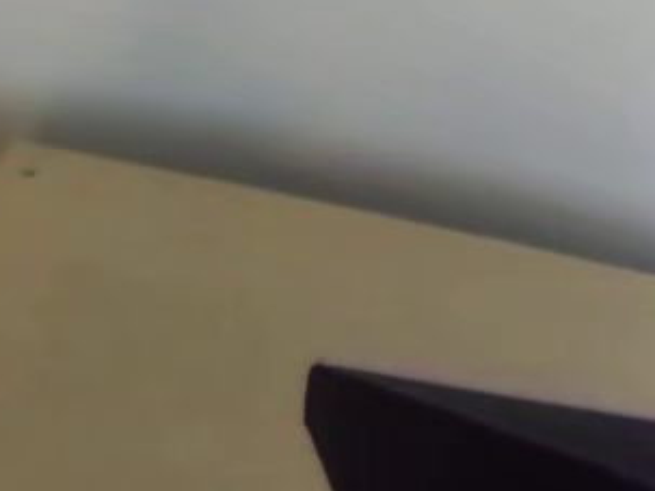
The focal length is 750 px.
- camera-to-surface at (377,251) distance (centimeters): 43.0
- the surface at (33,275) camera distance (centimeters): 37.4
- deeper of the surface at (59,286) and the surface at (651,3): surface at (651,3)
